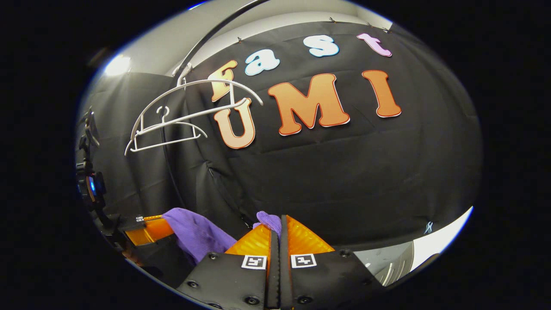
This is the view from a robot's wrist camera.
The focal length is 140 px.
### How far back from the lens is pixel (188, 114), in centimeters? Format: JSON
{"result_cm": 94.1}

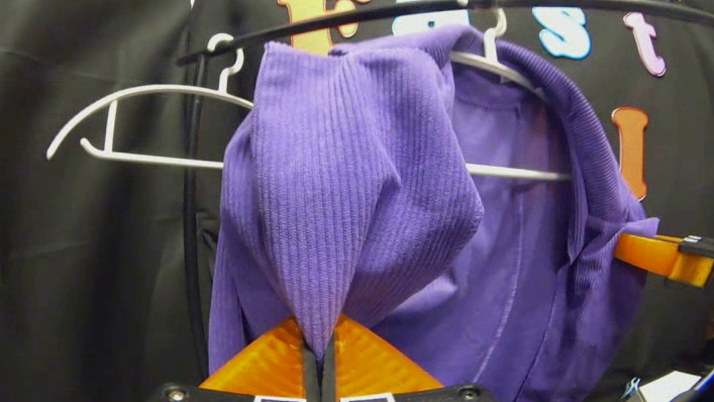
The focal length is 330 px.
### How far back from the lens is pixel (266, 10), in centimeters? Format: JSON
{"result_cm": 74.7}

